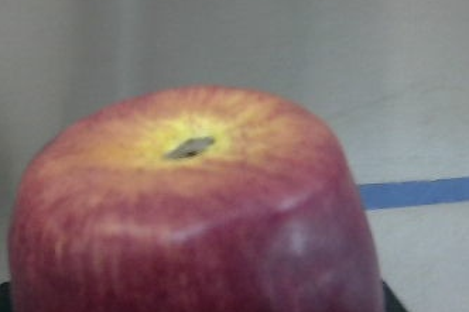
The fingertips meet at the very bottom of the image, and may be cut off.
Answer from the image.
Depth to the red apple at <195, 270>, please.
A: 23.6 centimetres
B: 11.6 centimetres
B
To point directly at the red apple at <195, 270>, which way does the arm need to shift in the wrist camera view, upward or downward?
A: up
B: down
A
